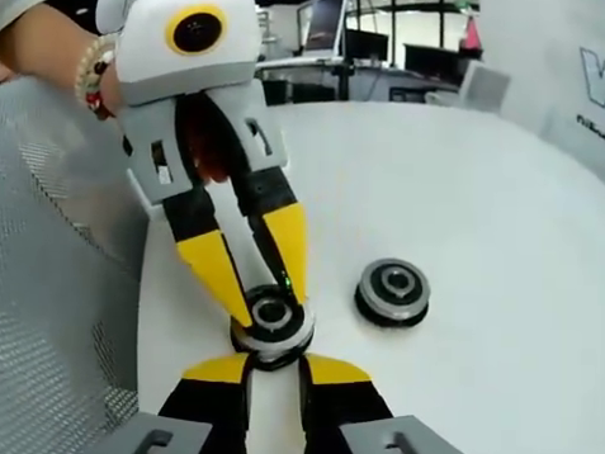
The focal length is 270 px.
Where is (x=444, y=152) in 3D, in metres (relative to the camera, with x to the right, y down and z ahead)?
(0.230, -0.116, 0.375)

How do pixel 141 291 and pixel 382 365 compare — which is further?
pixel 141 291

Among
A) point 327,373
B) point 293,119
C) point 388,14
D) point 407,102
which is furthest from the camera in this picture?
point 388,14

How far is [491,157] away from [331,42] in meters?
0.497

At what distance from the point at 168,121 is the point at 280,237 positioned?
0.084 metres

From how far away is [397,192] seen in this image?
0.265m

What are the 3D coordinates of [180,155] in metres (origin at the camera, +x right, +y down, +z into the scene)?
(-0.059, -0.035, 0.118)

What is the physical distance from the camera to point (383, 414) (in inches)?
2.54

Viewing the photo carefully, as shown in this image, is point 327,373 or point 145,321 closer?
point 327,373

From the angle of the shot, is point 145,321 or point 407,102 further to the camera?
point 407,102

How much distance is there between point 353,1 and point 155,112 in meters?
5.137

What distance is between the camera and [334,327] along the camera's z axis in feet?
0.462

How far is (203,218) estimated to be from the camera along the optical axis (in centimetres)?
11.3

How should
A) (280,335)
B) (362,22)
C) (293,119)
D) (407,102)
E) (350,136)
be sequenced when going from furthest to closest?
1. (362,22)
2. (407,102)
3. (293,119)
4. (350,136)
5. (280,335)

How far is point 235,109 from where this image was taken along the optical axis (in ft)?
0.433

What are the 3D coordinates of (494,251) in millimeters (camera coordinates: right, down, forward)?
(169, 22, 191)

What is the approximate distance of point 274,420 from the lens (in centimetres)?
9.8

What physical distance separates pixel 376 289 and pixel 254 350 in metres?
0.071

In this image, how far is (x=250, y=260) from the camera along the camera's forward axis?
18.1 centimetres

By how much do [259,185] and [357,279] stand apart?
0.291 feet

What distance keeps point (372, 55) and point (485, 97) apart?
1.478 meters

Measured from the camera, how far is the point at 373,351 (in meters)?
0.128

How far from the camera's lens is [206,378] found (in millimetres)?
83
